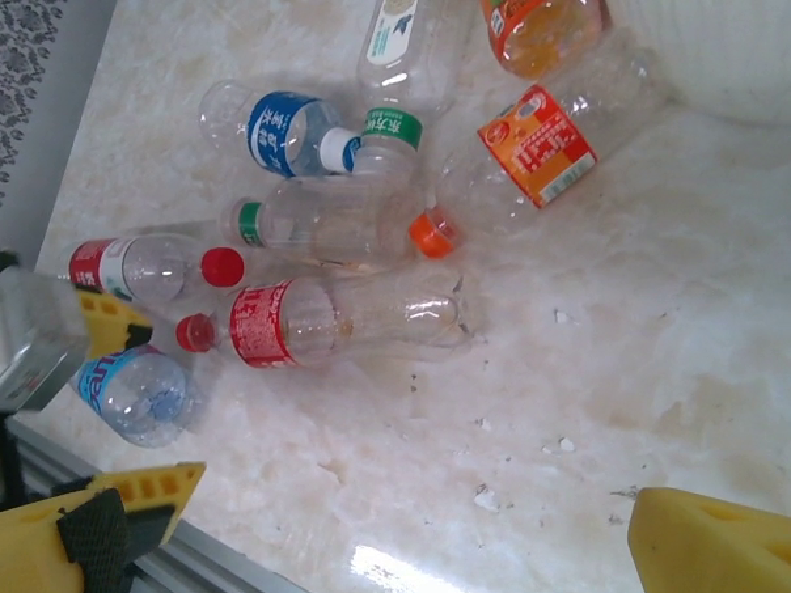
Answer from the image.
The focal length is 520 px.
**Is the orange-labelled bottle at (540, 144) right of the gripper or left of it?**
It's right for the orange-labelled bottle at (540, 144).

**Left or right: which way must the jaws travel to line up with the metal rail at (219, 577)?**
Left for the metal rail at (219, 577).

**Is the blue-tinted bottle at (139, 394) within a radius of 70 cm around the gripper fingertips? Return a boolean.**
true

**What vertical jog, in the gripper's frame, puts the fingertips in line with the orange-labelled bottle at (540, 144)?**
The gripper should go 3.8 cm up.

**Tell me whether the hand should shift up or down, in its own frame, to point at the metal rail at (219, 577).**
To aim directly at the metal rail at (219, 577), the end effector must shift, in its own frame, down.

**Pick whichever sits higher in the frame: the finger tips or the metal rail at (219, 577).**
The finger tips are higher in the frame.

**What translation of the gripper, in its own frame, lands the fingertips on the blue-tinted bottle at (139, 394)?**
Shift 18.3 cm left, 15.4 cm down and 26.7 cm forward.

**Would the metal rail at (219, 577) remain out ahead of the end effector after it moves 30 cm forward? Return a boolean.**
false

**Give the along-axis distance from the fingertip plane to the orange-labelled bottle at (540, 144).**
21.7 cm ahead.

